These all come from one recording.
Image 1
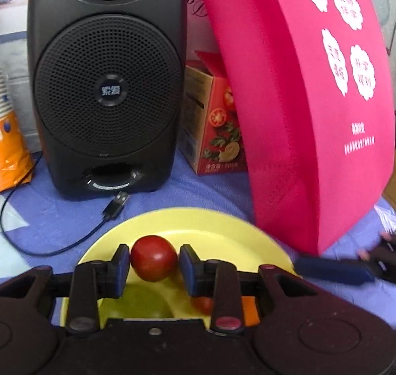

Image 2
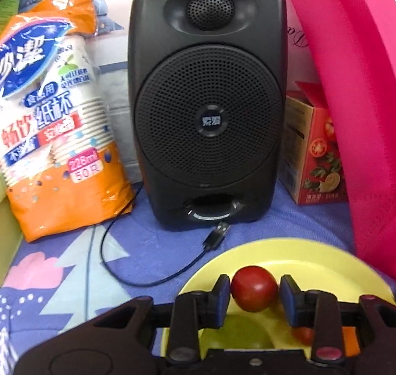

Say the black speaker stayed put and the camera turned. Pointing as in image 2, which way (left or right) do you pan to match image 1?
right
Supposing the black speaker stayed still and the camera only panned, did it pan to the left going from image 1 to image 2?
yes
